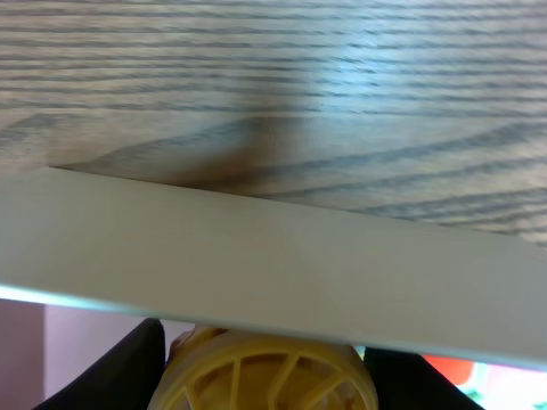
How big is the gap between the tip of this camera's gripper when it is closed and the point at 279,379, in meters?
0.022

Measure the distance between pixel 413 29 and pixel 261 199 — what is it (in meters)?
0.082

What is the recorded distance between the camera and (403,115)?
138mm

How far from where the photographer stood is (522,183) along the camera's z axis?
142 mm

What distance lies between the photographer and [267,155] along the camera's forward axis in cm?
14.2

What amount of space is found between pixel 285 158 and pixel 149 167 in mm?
53

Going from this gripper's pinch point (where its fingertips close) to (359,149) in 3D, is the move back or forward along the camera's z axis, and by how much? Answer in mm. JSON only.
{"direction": "forward", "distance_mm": 46}

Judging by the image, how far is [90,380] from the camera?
6.2 cm

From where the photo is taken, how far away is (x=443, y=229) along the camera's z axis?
0.466 ft

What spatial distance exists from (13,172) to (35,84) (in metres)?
0.036

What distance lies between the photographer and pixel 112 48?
135 millimetres

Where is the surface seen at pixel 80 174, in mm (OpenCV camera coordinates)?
(-74, -12, 141)

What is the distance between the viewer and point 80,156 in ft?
0.470

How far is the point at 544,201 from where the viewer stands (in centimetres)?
14.4

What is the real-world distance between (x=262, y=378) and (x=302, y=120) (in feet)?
0.309

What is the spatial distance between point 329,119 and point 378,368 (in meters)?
0.089

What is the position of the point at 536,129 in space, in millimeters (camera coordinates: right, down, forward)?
(98, -28, 138)

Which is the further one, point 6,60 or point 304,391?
point 6,60

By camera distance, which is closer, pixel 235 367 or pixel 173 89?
pixel 235 367

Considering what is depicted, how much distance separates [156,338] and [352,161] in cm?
9.3

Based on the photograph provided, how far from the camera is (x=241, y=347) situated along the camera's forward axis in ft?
0.241

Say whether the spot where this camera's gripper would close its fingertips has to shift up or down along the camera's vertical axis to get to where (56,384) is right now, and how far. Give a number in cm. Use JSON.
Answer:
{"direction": "down", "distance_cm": 4.8}

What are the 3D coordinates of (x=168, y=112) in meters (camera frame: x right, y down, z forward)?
(-0.040, -0.035, 0.139)

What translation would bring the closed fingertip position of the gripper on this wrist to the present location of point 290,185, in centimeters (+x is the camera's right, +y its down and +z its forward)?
(0.8, -4.2, 4.9)
